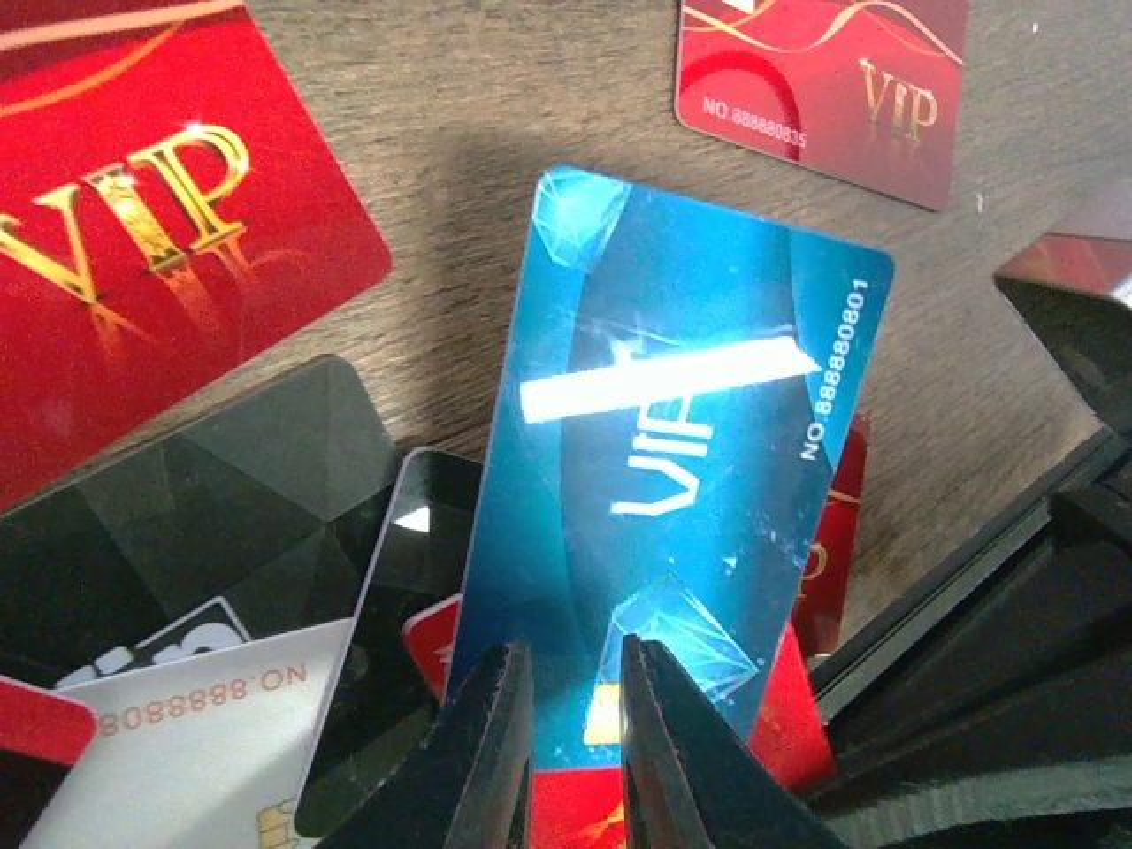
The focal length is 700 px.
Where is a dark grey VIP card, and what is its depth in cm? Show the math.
Location: (230, 529)
Endpoints: (142, 449), (237, 641)
Size in the image = √((237 - 142)² + (641 - 449)²) = 214 px
Real size ≈ 2.6 cm
Distance from the camera = focal length × real size / size in the image = 700 × 2.6 / 214 = 8.5 cm
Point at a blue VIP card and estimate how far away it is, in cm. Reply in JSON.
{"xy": [690, 345], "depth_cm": 9.3}
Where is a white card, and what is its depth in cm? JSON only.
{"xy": [195, 761], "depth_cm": 8.2}
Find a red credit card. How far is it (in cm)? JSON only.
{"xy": [835, 87], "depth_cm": 13.7}
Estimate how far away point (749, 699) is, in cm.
11.3
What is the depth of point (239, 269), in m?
0.081
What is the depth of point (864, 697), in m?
0.161
